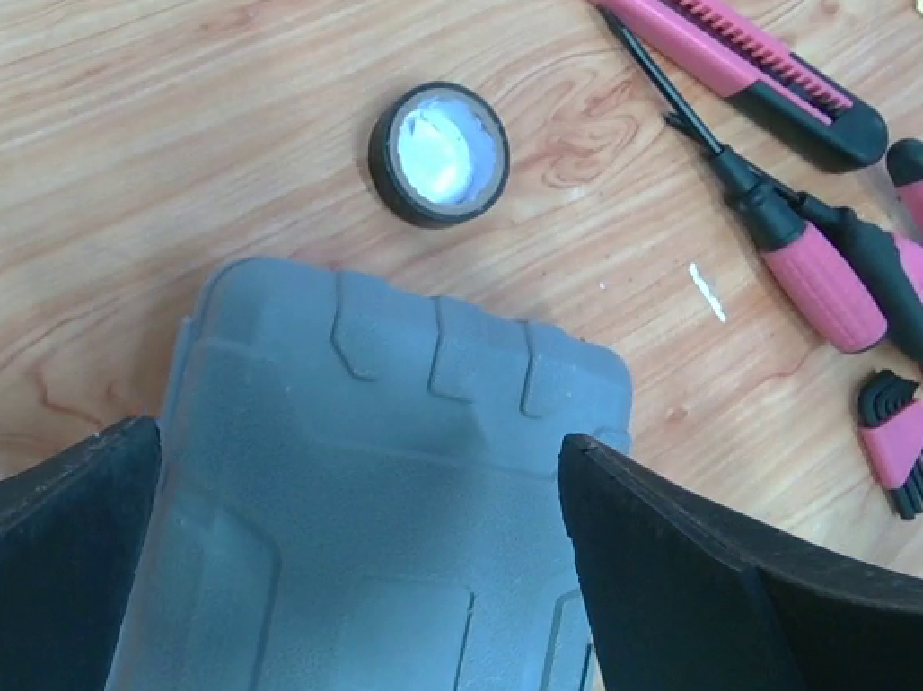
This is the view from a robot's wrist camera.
If we only count the gripper's forward direction, how far is the pink-handled screwdriver at pixel 807,246 from the fingertips?
A) 11.2 centimetres B) 7.0 centimetres
=> A
With 9.4 centimetres more along my pointing direction, would I still be short of the pink cutter at pixel 708,33?
A) No B) Yes
=> B
Estimate the straight-line distance from the gripper tips to the round black-white disc at pixel 439,155.
A) 15.3 centimetres B) 10.0 centimetres
=> B
